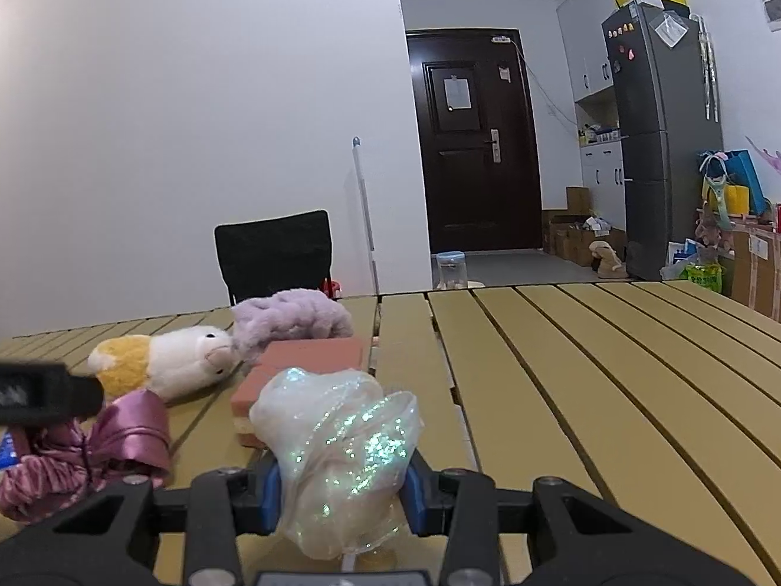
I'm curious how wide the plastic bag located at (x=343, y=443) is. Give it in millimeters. I'd say 40mm.
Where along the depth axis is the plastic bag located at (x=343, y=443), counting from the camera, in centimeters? It's 11.9cm away.
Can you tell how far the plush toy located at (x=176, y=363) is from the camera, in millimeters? Close to 307mm.
